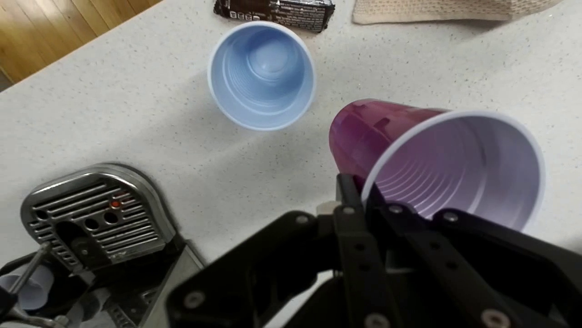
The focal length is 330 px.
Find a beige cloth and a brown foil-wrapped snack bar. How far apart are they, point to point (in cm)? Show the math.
Beige cloth: pixel (391, 12), depth ~ 36.5 cm
Brown foil-wrapped snack bar: pixel (303, 14), depth ~ 35.3 cm
Gap in the image plane ~ 9.6 cm
Depth gap = 36.5 - 35.3 = 1.2 cm
Straight-line distance = sqrt(gap in the image plane**2 + depth gap**2) = sqrt(9.6**2 + 1.2**2) = 9.7 cm
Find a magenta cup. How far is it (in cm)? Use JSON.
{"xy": [443, 158], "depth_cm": 21.8}
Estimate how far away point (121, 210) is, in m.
0.46
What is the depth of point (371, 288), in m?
0.08
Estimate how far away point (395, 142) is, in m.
0.15
